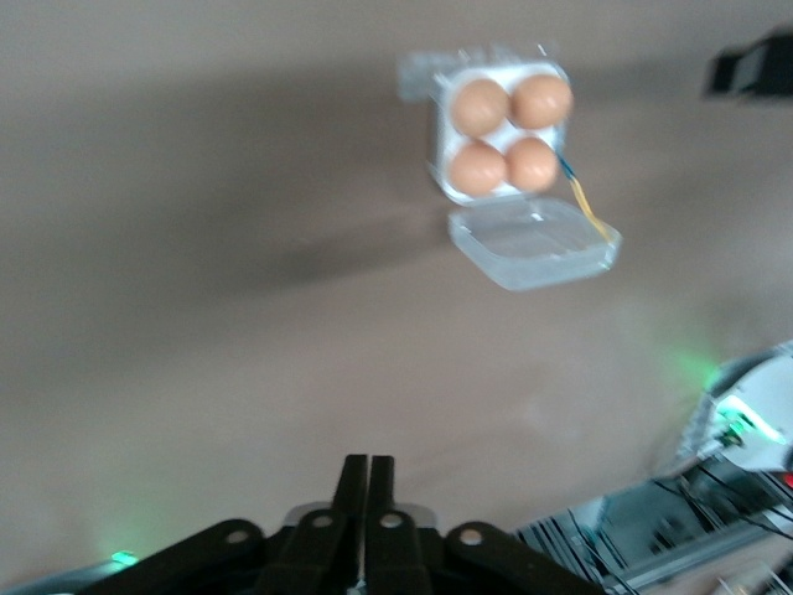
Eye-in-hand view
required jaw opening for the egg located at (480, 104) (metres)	0.043
